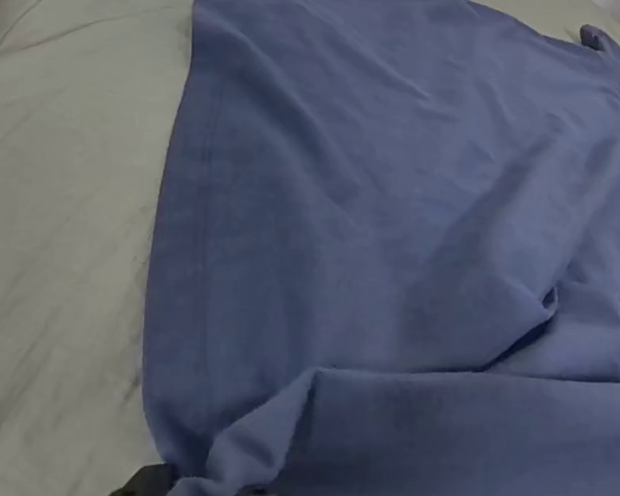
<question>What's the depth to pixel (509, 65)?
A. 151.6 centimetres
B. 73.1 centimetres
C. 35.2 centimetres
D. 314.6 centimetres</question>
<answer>C</answer>
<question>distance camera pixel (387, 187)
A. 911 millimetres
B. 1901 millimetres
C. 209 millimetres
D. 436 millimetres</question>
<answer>C</answer>
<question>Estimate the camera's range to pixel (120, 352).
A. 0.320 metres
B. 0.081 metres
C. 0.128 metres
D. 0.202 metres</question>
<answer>C</answer>
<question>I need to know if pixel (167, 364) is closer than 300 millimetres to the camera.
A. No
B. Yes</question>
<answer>B</answer>
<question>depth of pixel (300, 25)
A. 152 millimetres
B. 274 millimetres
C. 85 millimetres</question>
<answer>B</answer>
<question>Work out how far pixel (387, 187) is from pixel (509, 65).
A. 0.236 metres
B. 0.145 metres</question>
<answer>A</answer>
